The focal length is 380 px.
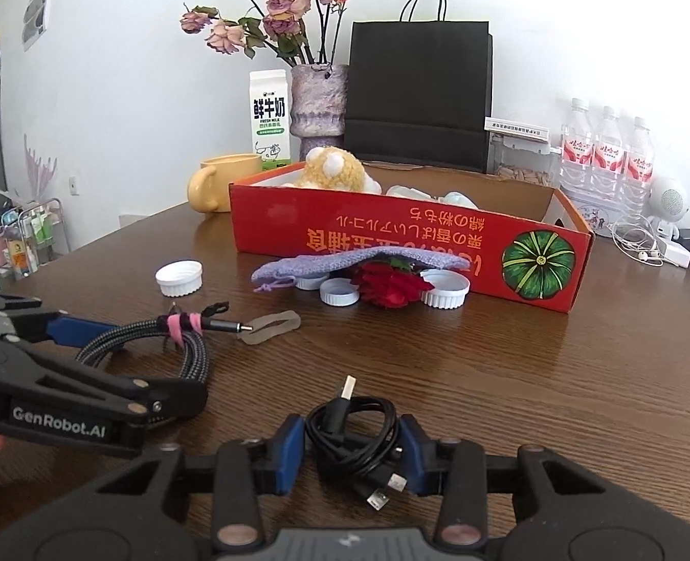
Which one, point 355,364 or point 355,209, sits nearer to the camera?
point 355,364

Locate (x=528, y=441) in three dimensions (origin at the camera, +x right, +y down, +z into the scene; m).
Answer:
(0.092, 0.078, 0.162)

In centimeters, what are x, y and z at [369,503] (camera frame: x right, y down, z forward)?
(0.9, 8.3, 12.6)

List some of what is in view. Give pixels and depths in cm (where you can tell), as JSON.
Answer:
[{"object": "red flower", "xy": [389, 284], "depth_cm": 25.8}, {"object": "bundled black USB cable", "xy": [356, 435]}]

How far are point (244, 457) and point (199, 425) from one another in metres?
0.111

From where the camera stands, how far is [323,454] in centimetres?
12.7

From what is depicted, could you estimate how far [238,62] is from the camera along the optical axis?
830 millimetres

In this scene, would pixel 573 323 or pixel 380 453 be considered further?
pixel 573 323

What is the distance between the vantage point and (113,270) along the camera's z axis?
0.362 metres

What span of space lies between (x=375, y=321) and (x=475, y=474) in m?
0.195

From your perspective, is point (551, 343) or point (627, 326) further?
point (627, 326)

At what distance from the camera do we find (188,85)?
36.09 inches

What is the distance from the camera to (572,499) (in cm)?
5.4

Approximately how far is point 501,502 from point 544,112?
701mm

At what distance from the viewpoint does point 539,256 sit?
0.271 meters

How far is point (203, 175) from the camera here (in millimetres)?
495

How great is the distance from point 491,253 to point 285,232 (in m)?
0.185

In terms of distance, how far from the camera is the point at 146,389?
13.7cm
